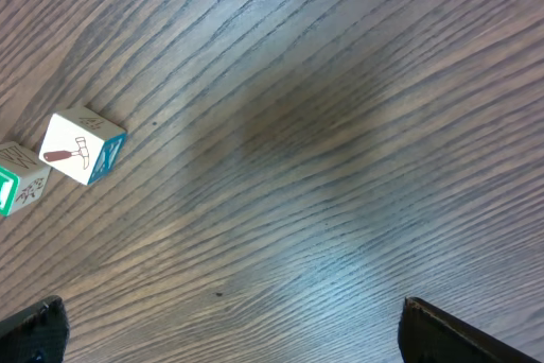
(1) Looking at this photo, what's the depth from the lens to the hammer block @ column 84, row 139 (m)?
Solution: ~0.179 m.
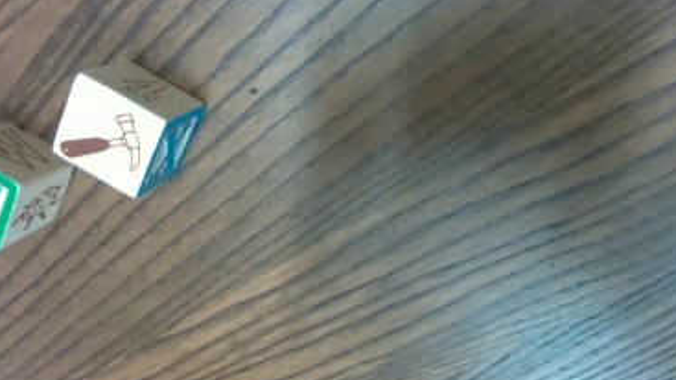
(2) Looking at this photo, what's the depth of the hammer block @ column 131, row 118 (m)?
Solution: ~0.178 m.
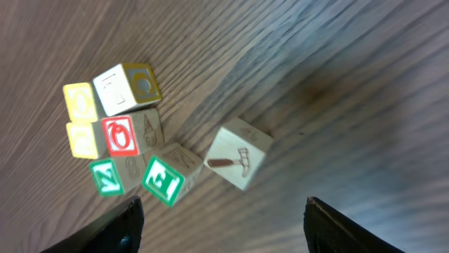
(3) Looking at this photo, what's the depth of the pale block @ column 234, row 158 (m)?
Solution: ~0.134 m.
